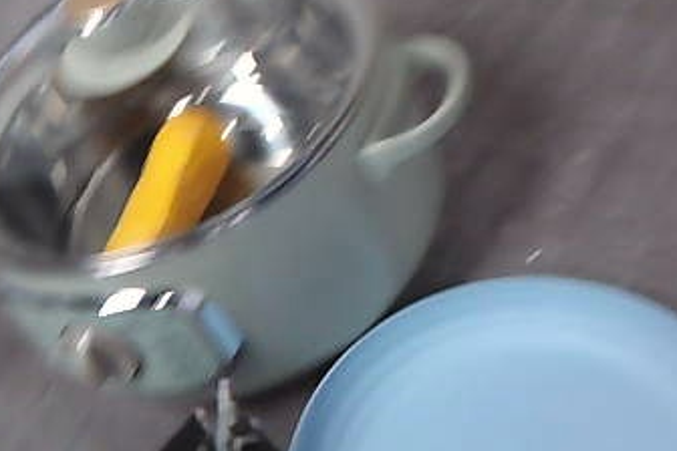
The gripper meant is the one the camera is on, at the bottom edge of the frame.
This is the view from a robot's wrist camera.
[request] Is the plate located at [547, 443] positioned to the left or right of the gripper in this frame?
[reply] right
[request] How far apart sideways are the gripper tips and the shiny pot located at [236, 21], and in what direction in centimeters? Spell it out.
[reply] right one centimetre
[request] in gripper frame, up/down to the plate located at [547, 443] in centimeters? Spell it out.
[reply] down fifteen centimetres
